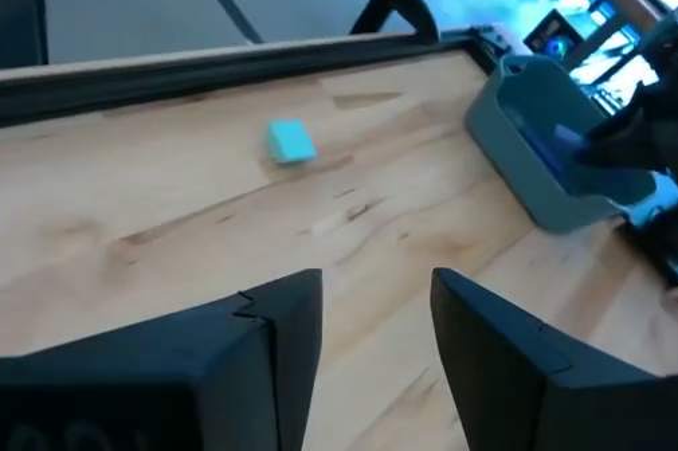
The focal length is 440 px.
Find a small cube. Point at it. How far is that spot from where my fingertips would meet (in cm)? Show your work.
Where the fingertips would meet: at (377, 290), depth ≈ 11.0 cm
Small cube: at (289, 146), depth ≈ 33.6 cm
Forward = object depth − fingertip depth = 33.6 − 11.0 = 22.6 cm
Right of the fingertips ≈ -4.7 cm
Down from the fingertips ≈ -7.1 cm
Total distance = √(forward² + right² + down²) = √(22.6² + (-4.7)² + (-7.1)²) = 24.2 cm
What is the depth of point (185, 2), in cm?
169.4
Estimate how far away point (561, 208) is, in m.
0.434
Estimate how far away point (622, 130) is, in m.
0.406
